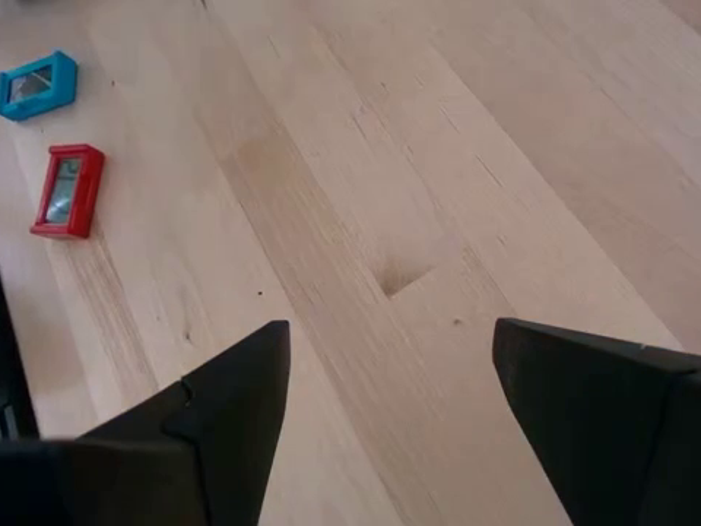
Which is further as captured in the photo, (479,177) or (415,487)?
(479,177)

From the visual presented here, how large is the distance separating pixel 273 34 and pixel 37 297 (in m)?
0.236

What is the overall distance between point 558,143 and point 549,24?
0.218 ft

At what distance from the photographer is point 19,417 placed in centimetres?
30.3

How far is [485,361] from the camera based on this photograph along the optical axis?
0.217 m

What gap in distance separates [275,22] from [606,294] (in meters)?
0.251

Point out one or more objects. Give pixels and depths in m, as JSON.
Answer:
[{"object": "teal rectangle", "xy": [37, 85], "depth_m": 0.354}, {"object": "red rectangle", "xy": [69, 190], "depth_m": 0.318}]

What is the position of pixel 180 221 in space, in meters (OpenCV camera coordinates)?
(-0.105, -0.026, 0.294)

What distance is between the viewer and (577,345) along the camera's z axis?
81 millimetres

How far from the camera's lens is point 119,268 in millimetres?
303

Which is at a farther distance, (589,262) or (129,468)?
(589,262)

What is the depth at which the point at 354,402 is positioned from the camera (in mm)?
233

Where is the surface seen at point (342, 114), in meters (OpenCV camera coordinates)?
(-0.004, -0.084, 0.272)

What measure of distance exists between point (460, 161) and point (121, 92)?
24.8 cm

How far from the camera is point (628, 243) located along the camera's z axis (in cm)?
20.7

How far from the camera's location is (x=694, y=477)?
0.053 metres

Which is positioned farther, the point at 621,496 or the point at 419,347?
the point at 419,347

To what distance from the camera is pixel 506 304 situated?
0.718 feet
